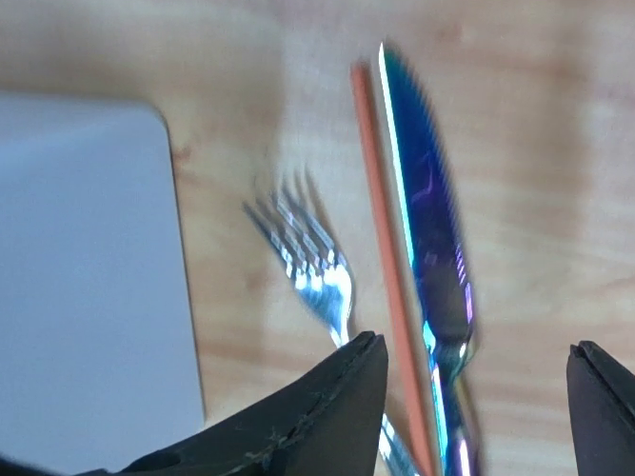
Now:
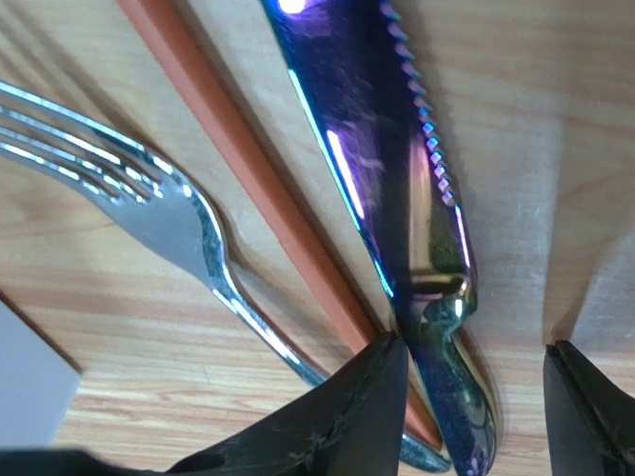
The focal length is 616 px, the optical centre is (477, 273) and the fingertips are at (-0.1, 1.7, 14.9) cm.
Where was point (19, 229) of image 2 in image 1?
[236, 295]
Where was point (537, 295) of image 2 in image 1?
[510, 355]
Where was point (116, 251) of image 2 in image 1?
[284, 313]
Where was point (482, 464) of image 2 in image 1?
out of view
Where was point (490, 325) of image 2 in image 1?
[484, 378]
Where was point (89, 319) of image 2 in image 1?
[239, 367]
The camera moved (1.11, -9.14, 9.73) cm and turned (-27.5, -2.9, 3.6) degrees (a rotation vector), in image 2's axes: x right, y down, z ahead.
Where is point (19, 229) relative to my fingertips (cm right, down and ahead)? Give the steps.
In image 1: (236, 295)
Lens distortion: small
Without the rotation = (236, 295) rotated by (27.5, 2.9, -3.6) degrees = (242, -1)
Parallax in y = -1 - 229 = -230 px
Pixels from centre = -1 - 273 = -274 px
Depth = (focal length × move down - pixels from centre × move ahead) / parallax = (616 × (-9.14) - (-274) × 9.73) / (-230) = (-5630.24 - (-2666.02)) / (-230) = -2964.22 / (-230) = 12.9 cm
Right of the camera = (x - centre x) × depth / focal length = (19 - 477) × 12.9 / 616 = -9.6 cm
Down from the camera = (y - centre y) × depth / focal length = (229 - 273) × 12.9 / 616 = -0.9 cm
From the fingertips = (right, down, depth) - fingertips = (-9.6, -0.9, 12.9) - (-0.1, 1.7, 14.9) = (-9.5, -2.6, -2.0) cm
If I closed now, would that point be between the fingertips? no
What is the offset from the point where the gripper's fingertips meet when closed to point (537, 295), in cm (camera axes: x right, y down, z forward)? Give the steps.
In image 1: (510, 355)
Lens distortion: small
Without the rotation = (510, 355) rotated by (27.5, 2.9, -3.6) degrees = (540, 46)
Parallax in y = 46 - 295 = -249 px
Pixels from centre = 46 - 273 = -227 px
Depth = (focal length × move down - pixels from centre × move ahead) / parallax = (616 × (-9.14) - (-227) × 9.73) / (-249) = (-5630.24 - (-2208.71)) / (-249) = -3421.53 / (-249) = 13.7 cm
Right of the camera = (x - centre x) × depth / focal length = (537 - 477) × 13.7 / 616 = 1.3 cm
Down from the camera = (y - centre y) × depth / focal length = (295 - 273) × 13.7 / 616 = 0.5 cm
From the fingertips = (right, down, depth) - fingertips = (1.3, 0.5, 13.7) - (-0.1, 1.7, 14.9) = (1.4, -1.2, -1.2) cm
If I closed now, would that point be between the fingertips? maybe
